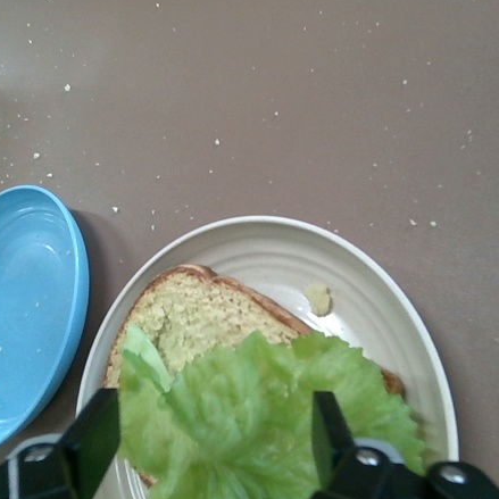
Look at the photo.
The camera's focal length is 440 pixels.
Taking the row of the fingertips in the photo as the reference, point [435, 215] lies above it.
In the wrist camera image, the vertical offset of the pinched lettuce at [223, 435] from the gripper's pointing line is 0.9 cm down.
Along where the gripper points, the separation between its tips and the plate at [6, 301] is 19.4 cm.
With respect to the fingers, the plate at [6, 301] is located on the left.
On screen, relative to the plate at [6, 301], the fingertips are lower.
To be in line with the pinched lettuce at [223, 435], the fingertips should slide 0.2 cm to the right.
